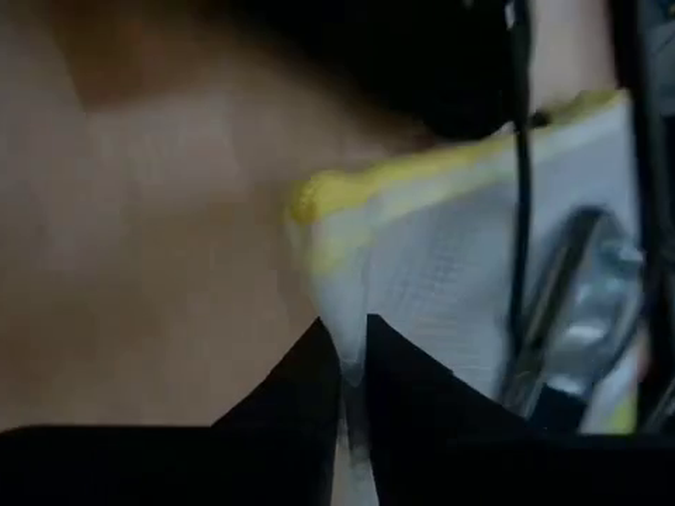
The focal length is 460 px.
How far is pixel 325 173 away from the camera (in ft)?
0.590

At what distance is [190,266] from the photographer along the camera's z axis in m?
0.144

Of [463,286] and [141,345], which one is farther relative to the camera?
[463,286]

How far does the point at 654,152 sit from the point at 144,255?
409 millimetres

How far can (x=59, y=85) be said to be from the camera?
0.119 metres

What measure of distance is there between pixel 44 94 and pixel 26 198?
0.029m

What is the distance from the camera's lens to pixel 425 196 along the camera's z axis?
192 millimetres

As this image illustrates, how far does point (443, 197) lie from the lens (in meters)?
0.199

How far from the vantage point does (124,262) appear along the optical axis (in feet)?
0.426

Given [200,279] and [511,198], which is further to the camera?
[511,198]

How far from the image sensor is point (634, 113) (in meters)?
0.379

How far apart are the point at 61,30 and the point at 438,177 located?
14.4 cm

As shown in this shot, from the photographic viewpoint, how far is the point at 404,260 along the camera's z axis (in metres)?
0.189

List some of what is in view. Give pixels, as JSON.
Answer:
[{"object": "white mesh pouch", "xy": [440, 267]}]

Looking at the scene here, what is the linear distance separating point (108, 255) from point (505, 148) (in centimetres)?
18.1

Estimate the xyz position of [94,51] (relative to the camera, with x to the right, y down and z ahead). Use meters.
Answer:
(-0.070, -0.058, 0.125)

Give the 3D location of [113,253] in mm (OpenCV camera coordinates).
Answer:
(-65, 0, 128)

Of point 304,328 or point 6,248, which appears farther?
point 304,328
